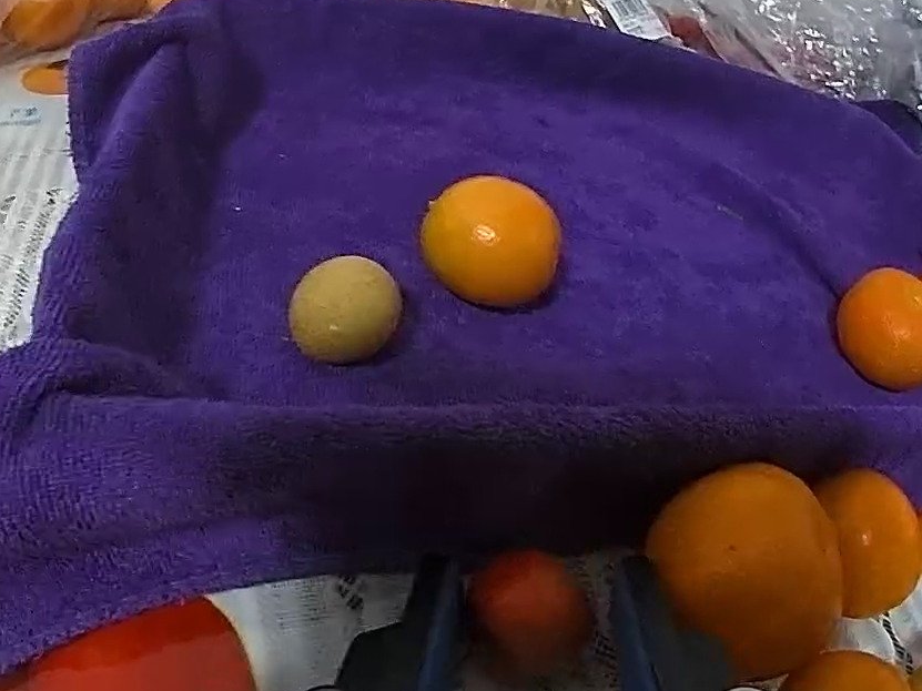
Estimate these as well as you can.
If a spotlight sweeping sideways lit the small orange at 891,326 first and then the small yellow-green fruit at 348,301, which way was it moving, left or right? Answer: Left
To touch the small orange at 891,326 and then the small yellow-green fruit at 348,301, should the gripper travel to the left or right? Answer: Left
